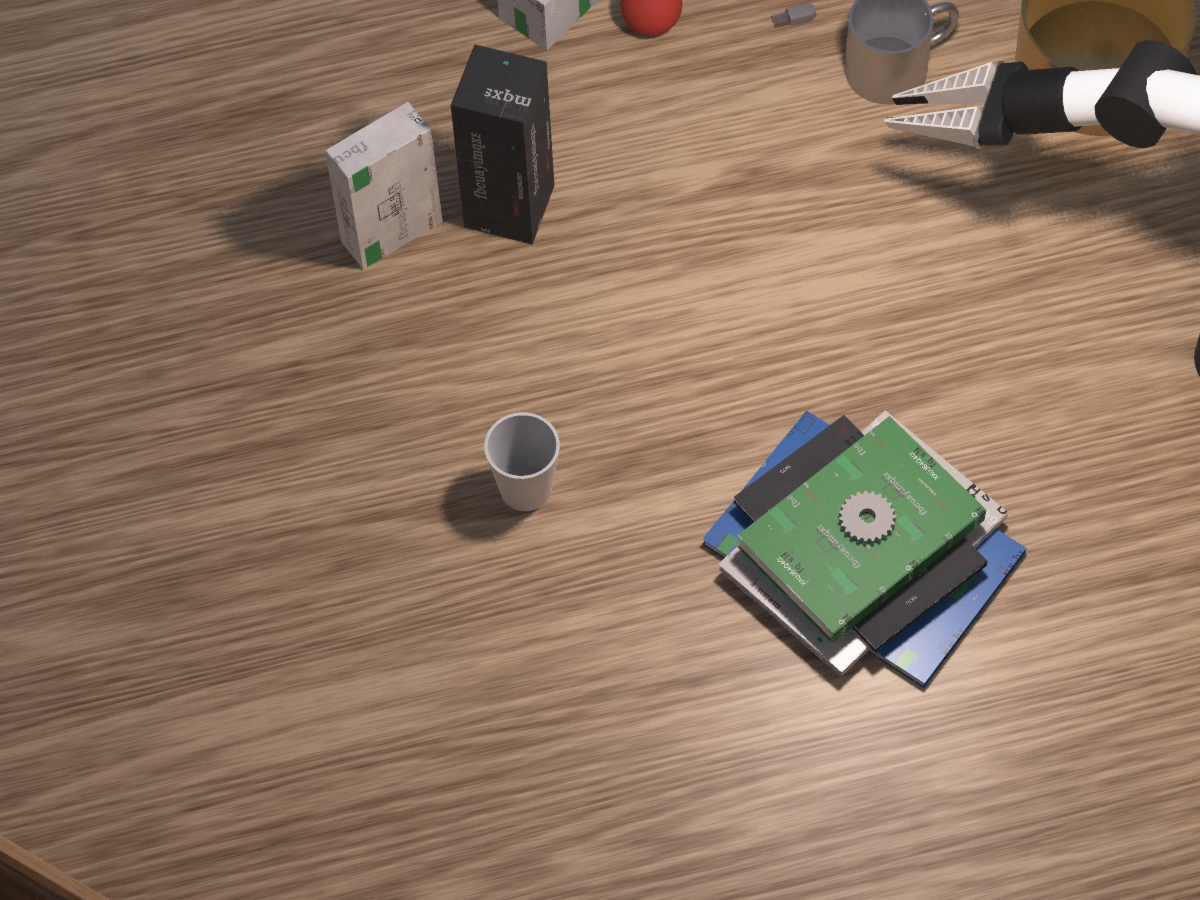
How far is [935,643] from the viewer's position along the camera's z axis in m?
2.805

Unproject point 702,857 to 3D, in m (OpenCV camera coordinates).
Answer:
(0.090, 0.358, 2.725)

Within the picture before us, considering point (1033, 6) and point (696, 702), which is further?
point (1033, 6)

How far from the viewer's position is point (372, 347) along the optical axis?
2977 millimetres

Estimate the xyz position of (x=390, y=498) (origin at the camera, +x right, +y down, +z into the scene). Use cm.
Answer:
(-19.6, 4.5, 290.0)

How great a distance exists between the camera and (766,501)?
9.357ft

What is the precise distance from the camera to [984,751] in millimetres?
2766

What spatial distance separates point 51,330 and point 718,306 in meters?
0.644

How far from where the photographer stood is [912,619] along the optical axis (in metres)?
2.793

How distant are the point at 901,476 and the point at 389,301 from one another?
0.534 metres

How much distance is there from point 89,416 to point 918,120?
83.3 cm

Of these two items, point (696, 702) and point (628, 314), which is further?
point (628, 314)

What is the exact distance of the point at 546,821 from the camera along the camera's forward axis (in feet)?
9.003

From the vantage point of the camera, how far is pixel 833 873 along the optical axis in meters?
2.715

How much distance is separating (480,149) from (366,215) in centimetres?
13.1

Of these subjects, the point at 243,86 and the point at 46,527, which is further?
the point at 243,86

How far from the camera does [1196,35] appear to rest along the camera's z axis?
10.261 feet
